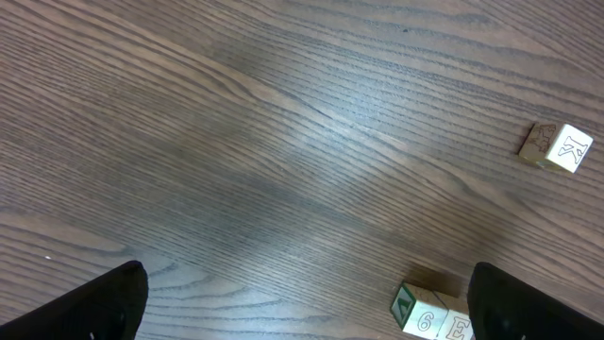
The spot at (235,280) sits 25.9 centimetres from the camera.
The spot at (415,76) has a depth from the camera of 24.7 centimetres.
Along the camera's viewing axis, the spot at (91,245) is 24.2 centimetres out.
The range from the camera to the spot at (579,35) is 25.5 centimetres.
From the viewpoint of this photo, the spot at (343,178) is 25.4 centimetres away.
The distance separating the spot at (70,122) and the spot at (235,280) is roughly 17.6 centimetres.
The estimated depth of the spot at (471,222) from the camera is 27.3 centimetres.
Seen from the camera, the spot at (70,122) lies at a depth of 22.6 centimetres.
